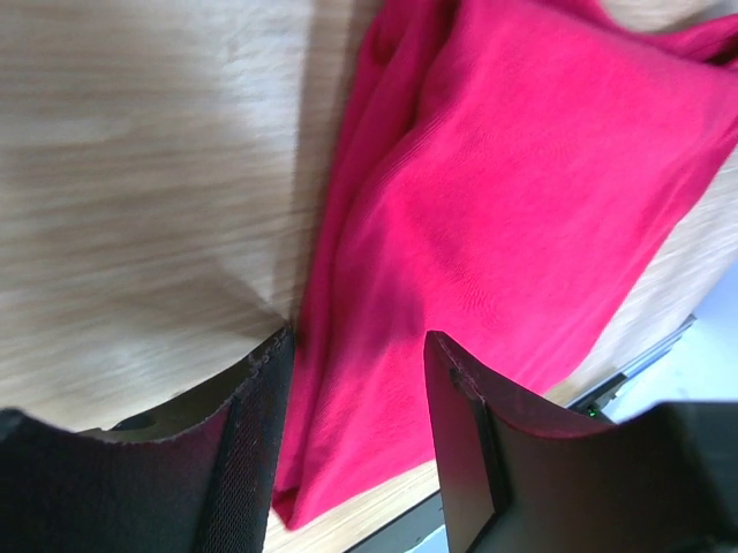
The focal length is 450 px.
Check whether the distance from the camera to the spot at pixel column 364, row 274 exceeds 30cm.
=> no
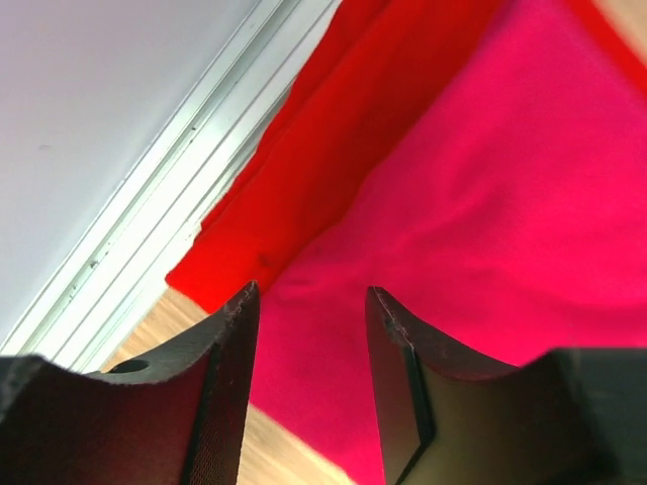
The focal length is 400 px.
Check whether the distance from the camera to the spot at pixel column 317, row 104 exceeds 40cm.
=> no
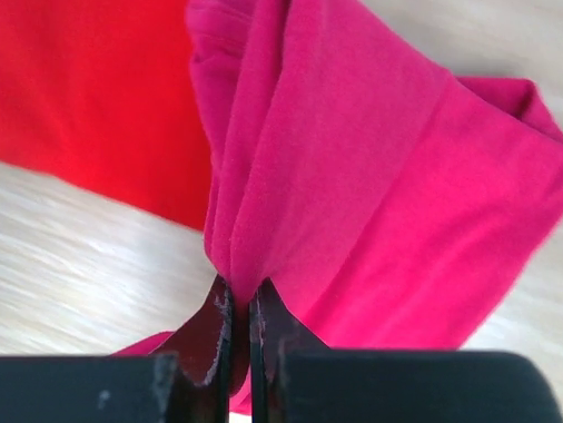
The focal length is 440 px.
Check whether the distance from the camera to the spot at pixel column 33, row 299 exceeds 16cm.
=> yes
